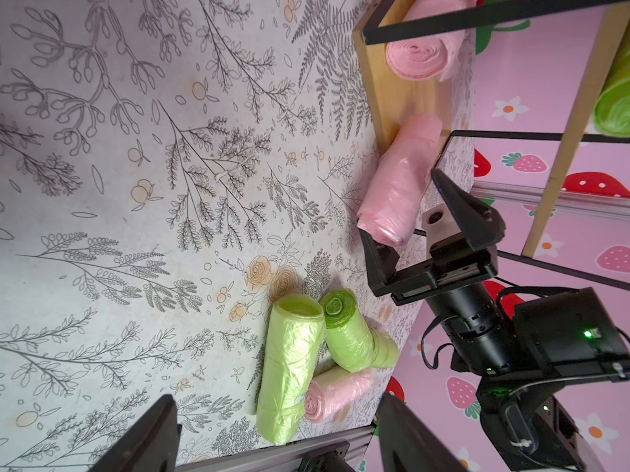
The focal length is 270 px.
**Question:** Sweeping the green roll near 296,325 farther from the overhanging pink roll near 420,57: fingers go on which side of the green roll near 296,325, left or right, in the camera view?
**Answer:** right

**Question:** Panning which way, left or right, would be a mistake if you want the overhanging pink roll near 420,57 centred in the shot?
**Answer:** left

